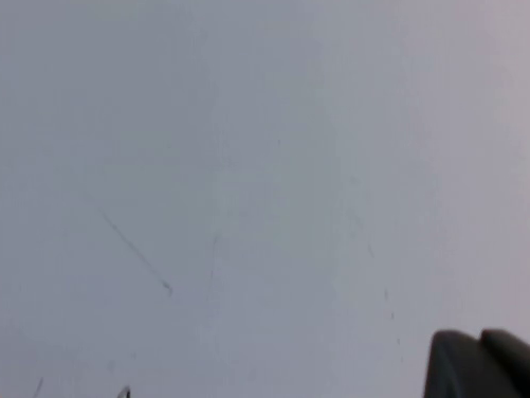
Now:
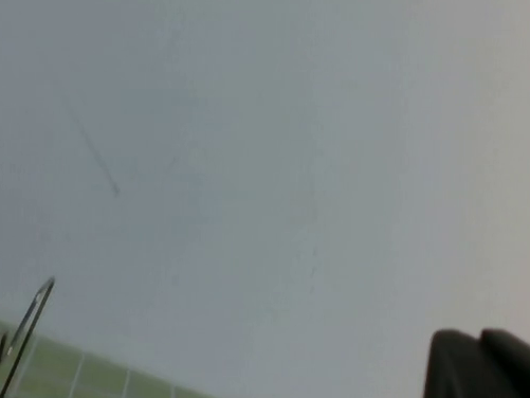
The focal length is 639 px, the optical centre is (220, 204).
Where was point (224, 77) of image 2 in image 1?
[242, 110]
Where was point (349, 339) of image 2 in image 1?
hidden
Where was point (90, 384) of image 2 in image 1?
out of view
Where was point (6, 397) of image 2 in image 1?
out of view
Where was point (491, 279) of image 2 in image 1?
out of view
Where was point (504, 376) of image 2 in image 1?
on the gripper
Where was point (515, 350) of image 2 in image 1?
on the gripper
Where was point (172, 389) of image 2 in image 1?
out of view
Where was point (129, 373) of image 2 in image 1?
out of view
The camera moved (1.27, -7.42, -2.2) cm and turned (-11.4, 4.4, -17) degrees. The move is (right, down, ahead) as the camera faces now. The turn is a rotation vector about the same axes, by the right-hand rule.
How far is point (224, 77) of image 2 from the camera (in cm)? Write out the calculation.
In image 1: (242, 110)
Lens distortion: small
Corrected for the turn = (242, 110) rotated by (11.4, -4.4, 17) degrees = (241, -20)
Disparity in y = -20 − 77 = -97 px
Pixels from centre = -20 − 204 = -224 px
Depth = (focal length × move down − pixels from centre × move ahead) ÷ disparity = (639 × (-7.42) − (-224) × (-2.2)) ÷ (-97) = (-4741.38 − 492.8) ÷ (-97) = -5234.18 ÷ (-97) = 54.0 cm
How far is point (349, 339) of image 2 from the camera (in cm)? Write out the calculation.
In image 1: hidden, so can't triangulate
Depth ≈ 63.8 cm
